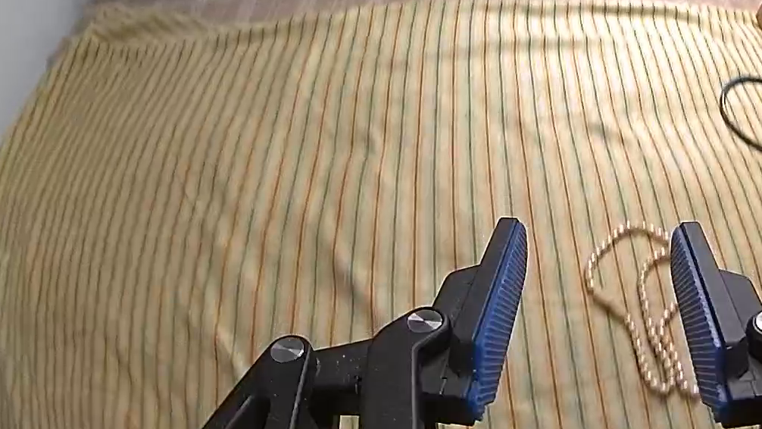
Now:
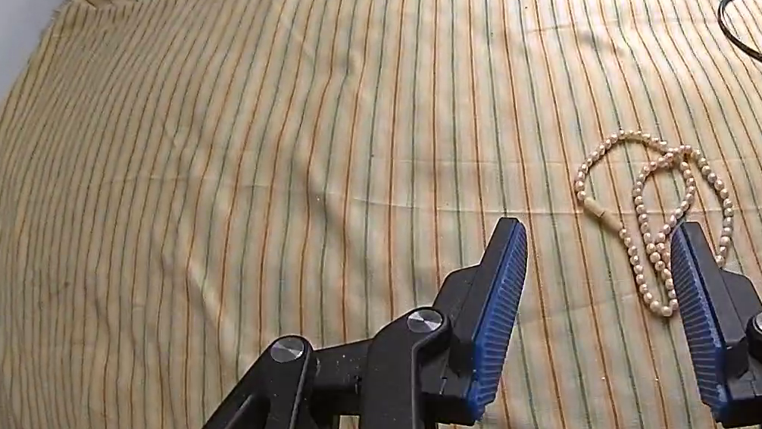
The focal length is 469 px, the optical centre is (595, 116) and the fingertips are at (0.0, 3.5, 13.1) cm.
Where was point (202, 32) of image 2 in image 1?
[220, 90]
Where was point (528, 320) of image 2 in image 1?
[541, 396]
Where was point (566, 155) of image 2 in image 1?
[577, 246]
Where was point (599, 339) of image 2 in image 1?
[604, 413]
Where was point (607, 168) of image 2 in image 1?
[614, 259]
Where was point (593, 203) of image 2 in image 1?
[601, 292]
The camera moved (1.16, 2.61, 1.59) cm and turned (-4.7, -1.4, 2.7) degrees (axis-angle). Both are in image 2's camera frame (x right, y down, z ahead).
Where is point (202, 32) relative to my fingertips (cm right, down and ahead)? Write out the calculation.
In image 1: (220, 90)
Lens distortion: too large to triangulate
Depth by eye ≈ 19.2 cm
Right of the camera ≈ -22.2 cm
Down from the camera ≈ -4.7 cm
Offset = (right, down, depth) - fingertips = (-22.2, -4.7, 19.2) - (0.0, 3.5, 13.1) = (-22.2, -8.2, 6.1) cm
Between the fingers? no
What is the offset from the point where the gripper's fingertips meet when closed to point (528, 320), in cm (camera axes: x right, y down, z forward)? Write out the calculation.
In image 1: (541, 396)
Lens distortion: large, but it mostly cancels out here
Without the rotation = (541, 396) rotated by (4.7, 1.4, -2.7) degrees = (566, 347)
Shift in x = 566 - 528 = 38 px
Pixels from centre = 566 - 595 = -29 px
Depth = (focal length * move right - pixels from centre * move ahead) / shift = (469 * 1.16 - (-29) * 1.59) / 38 = (544.04 - (-46.11)) / 38 = 590.15 / 38 = 15.5 cm
Right of the camera ≈ -2.4 cm
Down from the camera ≈ 7.3 cm
Offset = (right, down, depth) - fingertips = (-2.4, 7.3, 15.5) - (0.0, 3.5, 13.1) = (-2.4, 3.8, 2.4) cm
Between the fingers? no
